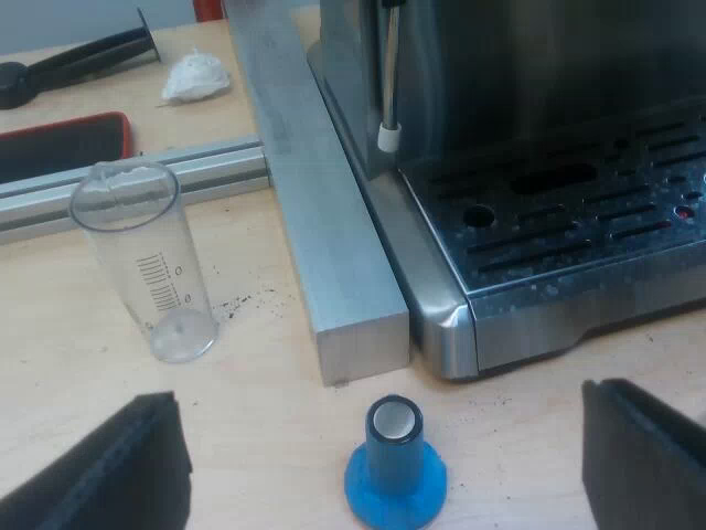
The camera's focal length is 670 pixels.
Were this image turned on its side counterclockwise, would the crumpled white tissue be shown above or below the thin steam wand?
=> Below.
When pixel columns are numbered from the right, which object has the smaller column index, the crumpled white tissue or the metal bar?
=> The metal bar.
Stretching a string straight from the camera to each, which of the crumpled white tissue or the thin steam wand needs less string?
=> The thin steam wand.
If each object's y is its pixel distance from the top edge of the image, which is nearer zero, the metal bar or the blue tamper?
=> The metal bar.
